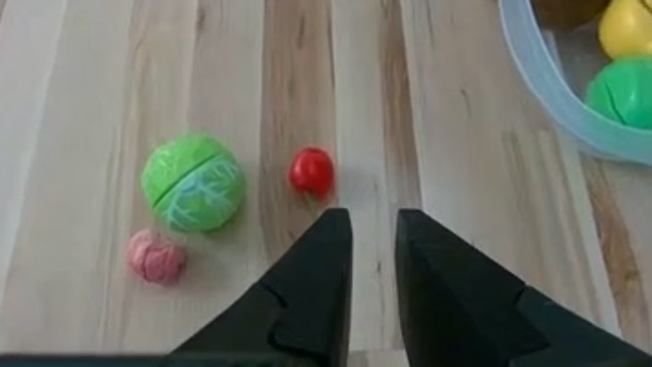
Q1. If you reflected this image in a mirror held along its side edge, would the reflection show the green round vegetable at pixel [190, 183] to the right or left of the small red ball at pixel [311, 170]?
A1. right

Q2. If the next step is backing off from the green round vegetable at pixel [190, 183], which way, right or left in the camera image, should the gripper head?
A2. right

